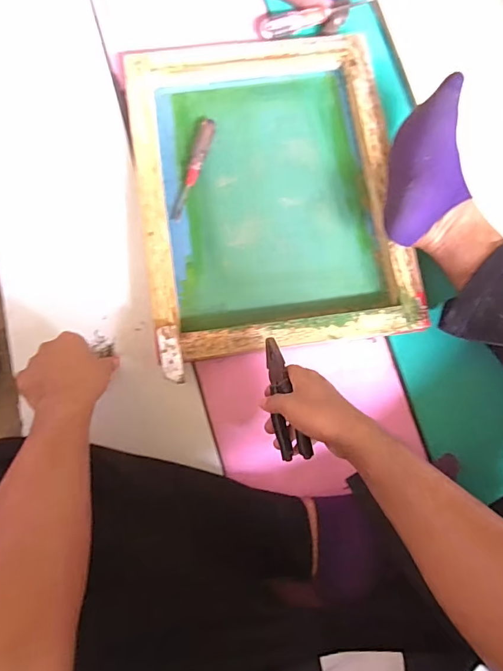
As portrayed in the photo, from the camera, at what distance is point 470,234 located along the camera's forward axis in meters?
0.578

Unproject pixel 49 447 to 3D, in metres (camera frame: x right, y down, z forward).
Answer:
(-0.189, 0.105, 0.421)

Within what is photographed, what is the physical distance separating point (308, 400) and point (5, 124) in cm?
60.6

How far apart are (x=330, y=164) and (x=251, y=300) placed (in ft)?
0.788

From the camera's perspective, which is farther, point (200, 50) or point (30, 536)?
point (200, 50)

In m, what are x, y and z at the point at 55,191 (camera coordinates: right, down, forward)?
(-0.292, -0.215, 0.663)

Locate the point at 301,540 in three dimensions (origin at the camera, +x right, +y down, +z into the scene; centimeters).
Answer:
(5.9, 23.9, 53.0)

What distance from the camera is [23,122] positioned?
0.670m

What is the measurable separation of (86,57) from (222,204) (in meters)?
0.322

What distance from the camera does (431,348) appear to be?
2.021ft

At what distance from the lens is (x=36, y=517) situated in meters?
0.367

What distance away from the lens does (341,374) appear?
0.639m

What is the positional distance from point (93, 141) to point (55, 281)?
8.89 inches

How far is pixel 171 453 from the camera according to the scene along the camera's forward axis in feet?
2.001

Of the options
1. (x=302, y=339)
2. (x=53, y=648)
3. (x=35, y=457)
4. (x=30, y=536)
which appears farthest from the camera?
(x=302, y=339)

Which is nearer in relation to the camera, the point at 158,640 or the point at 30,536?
the point at 30,536

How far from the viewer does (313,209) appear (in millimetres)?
669

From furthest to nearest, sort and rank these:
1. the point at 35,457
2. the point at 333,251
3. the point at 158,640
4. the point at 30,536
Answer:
the point at 333,251, the point at 158,640, the point at 35,457, the point at 30,536

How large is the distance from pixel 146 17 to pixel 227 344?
1.798 ft

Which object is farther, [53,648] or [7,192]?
[7,192]

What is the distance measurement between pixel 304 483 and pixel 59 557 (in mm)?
320

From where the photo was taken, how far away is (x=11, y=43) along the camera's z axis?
681 mm

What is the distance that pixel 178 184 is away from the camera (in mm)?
658
